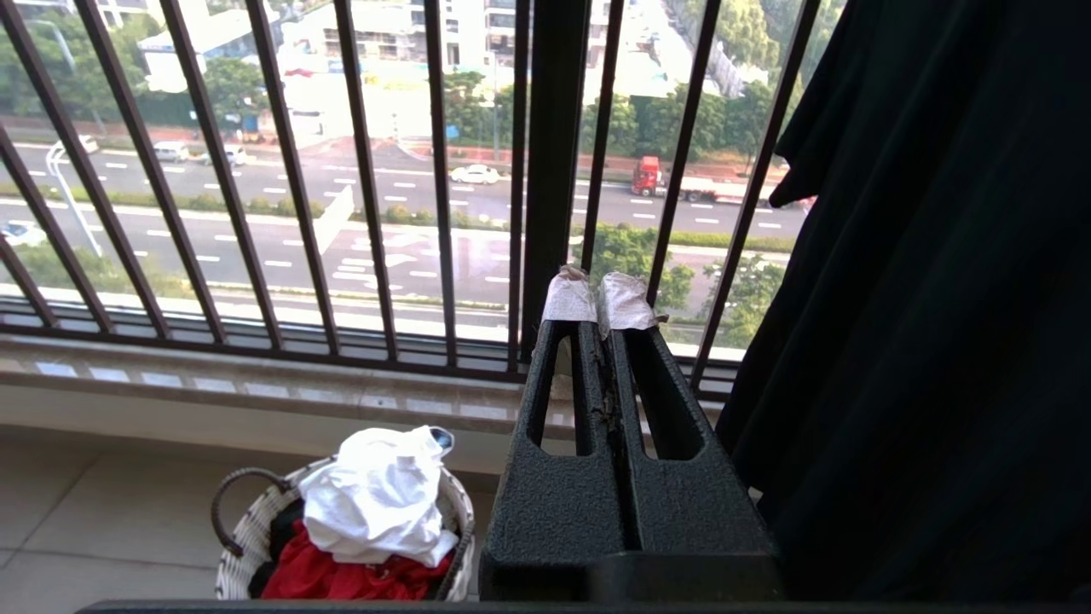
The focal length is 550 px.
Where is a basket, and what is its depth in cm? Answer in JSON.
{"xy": [244, 555], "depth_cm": 83.8}
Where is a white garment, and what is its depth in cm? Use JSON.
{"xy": [372, 518], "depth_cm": 77.8}
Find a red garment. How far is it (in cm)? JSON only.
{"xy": [312, 576], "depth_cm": 79.2}
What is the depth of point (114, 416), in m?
1.39
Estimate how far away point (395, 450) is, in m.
0.87
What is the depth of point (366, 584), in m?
0.78
